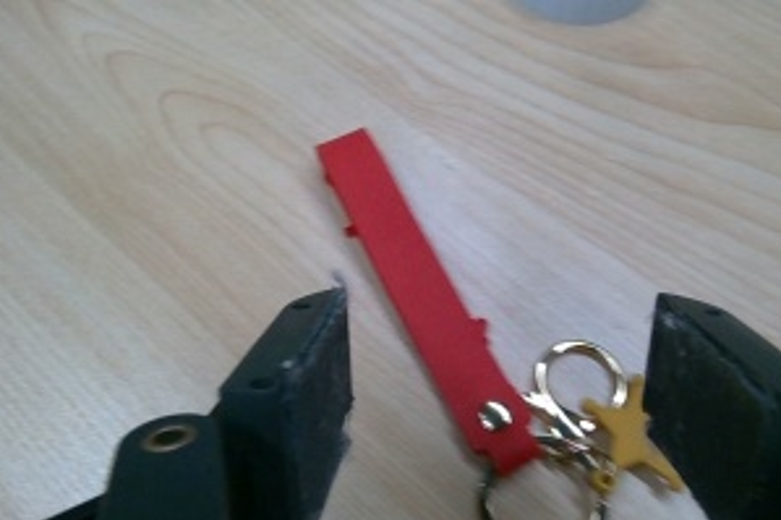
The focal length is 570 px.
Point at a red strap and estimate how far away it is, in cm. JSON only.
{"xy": [445, 333], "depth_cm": 14.8}
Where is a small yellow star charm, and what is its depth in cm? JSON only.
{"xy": [633, 450], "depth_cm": 13.6}
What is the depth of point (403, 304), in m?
0.151
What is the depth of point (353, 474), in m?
0.139
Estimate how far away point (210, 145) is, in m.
0.180
